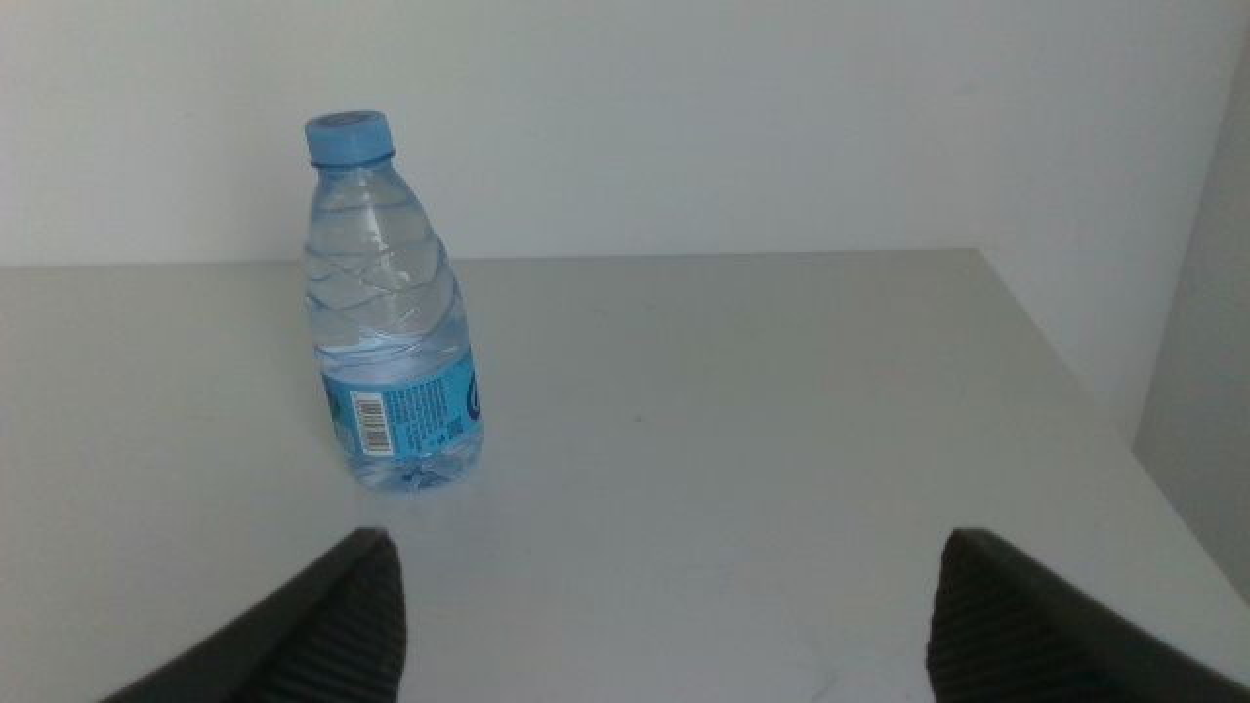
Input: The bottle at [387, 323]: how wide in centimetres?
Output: To fit around the bottle at [387, 323], the fingers should spread 6.3 centimetres.
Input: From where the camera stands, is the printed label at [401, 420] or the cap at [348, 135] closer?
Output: From the camera's viewpoint, the closer of the printed label at [401, 420] and the cap at [348, 135] is the cap.
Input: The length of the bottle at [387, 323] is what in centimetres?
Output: Along its longest axis, the bottle at [387, 323] measures 16.7 centimetres.
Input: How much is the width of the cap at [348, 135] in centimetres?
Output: The real width of the cap at [348, 135] is roughly 3.0 centimetres.
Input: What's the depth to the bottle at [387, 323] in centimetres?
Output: The bottle at [387, 323] lies at roughly 36.5 centimetres from the camera.
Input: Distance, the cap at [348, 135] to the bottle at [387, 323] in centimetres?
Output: distance from the cap at [348, 135] to the bottle at [387, 323] is roughly 7.7 centimetres
